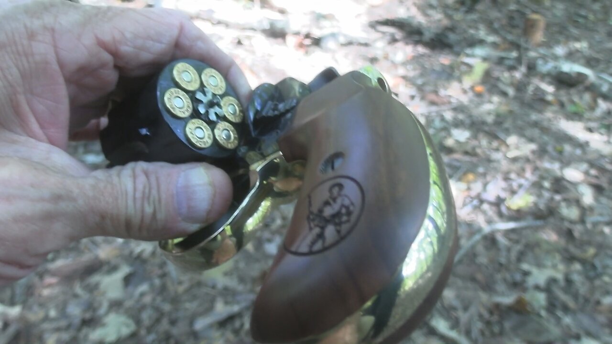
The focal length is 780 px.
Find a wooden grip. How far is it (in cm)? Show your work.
Location: (344, 209)
Opposite edges: (302, 338), (381, 90)
Span in pixels = √((381 - 302)² + (338 - 90)²) = 260 px
Actual span ≈ 8.1 cm
Depth = focal length · actual span / span in pixels = 780 · 8.1 / 260 = 24.3 cm
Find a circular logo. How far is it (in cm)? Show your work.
Location: (327, 216)
Opposite edges: (295, 254), (356, 180)
Span in pixels = √((356 - 295)² + (254 - 180)²) = 96 px
Actual span ≈ 2.9 cm
Depth = focal length · actual span / span in pixels = 780 · 2.9 / 96 = 23.6 cm
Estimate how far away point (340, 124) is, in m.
0.26
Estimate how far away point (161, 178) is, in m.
0.29
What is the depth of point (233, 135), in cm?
31.1
